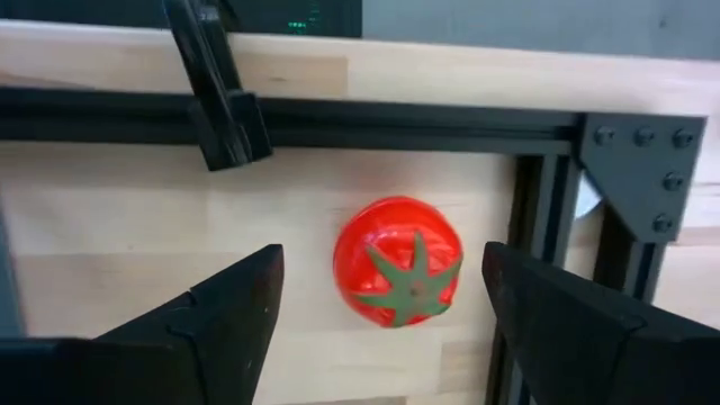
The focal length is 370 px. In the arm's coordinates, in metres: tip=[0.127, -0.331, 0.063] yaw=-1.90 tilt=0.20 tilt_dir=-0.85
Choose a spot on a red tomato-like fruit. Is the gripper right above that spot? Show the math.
Red tomato-like fruit: pixel (398, 249)
Spot straight below the gripper: (376, 233)
Gap right in the picture ≈ 0.008 m
Gap up in the picture ≈ -0.006 m
Picture right, in the arm's axes = (cos(yaw), sin(yaw)) = (cos(-1.90), sin(-1.90)) = (-0.323, -0.946)
Picture up, in the arm's axes = (-sin(yaw), cos(yaw)) = (0.946, -0.323)
Move = gap right · picture right + gap up · picture up = 0.008 · (-0.323, -0.946) + (-0.006) · (0.946, -0.323) = (-0.008, -0.006) m
New position = tip + move = (0.127, -0.331) + (-0.008, -0.006) = (0.119, -0.337) m
Distance to move = √((-0.008)² + (-0.006)²) = 0.010 m
Lined up (within 0.02 m)? 0.010 < 0.02, so yes
